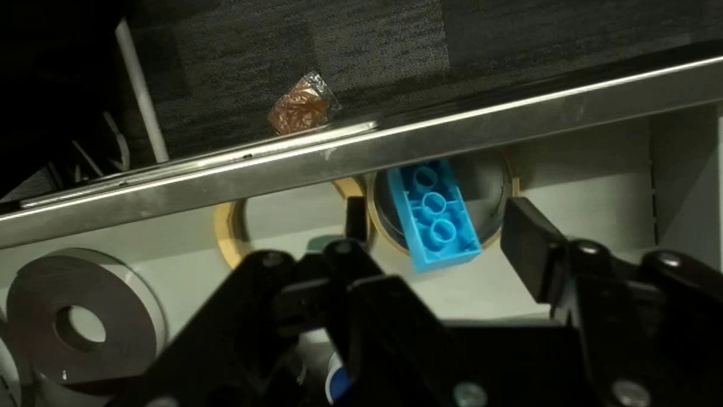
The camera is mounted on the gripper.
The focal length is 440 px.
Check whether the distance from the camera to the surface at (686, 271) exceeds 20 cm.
No.

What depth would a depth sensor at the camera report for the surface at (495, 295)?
Roughly 33.5 cm.

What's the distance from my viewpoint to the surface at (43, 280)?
Roughly 36.5 cm.

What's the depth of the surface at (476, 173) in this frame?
Roughly 31.2 cm.

